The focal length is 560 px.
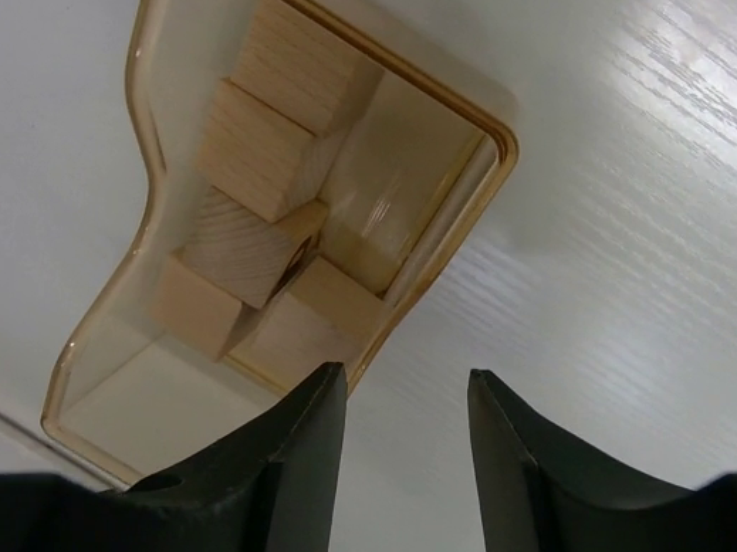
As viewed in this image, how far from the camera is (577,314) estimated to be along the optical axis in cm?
18.2

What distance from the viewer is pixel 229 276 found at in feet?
0.589

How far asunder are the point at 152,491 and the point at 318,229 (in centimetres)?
13.0

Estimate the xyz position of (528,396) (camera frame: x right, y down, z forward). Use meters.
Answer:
(0.059, 0.045, 0.201)

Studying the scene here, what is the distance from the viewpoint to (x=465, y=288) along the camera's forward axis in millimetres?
191

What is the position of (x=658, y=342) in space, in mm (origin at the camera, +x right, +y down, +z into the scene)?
(96, 22, 177)

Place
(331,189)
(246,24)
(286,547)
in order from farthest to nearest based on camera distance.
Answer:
1. (331,189)
2. (246,24)
3. (286,547)

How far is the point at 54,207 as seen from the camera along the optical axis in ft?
0.761

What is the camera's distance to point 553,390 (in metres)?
0.196

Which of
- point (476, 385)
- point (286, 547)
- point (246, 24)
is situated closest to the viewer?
point (286, 547)

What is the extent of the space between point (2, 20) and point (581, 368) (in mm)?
233

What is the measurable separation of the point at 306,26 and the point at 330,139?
31mm

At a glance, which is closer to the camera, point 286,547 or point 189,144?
point 286,547

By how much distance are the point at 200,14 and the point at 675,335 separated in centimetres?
16.5

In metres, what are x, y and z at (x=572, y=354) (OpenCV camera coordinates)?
(0.071, 0.027, 0.188)

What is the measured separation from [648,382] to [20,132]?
9.73 inches

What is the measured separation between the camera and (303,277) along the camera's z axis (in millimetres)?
185

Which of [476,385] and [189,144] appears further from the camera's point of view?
[189,144]

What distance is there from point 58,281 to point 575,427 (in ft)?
0.727

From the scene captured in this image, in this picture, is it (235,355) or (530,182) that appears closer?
(530,182)

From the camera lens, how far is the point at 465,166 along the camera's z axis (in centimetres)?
17.3

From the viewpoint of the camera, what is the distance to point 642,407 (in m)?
0.188

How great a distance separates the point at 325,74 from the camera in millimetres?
145
